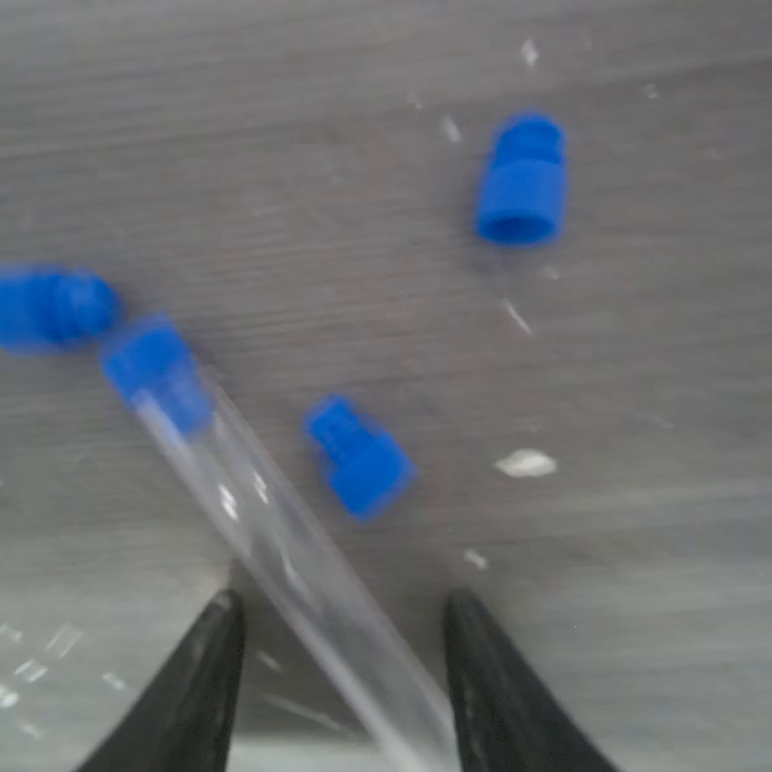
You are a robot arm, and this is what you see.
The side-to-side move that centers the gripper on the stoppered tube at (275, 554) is 0.5 inches left.
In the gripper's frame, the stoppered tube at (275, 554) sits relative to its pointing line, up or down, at 0.4 inches up.
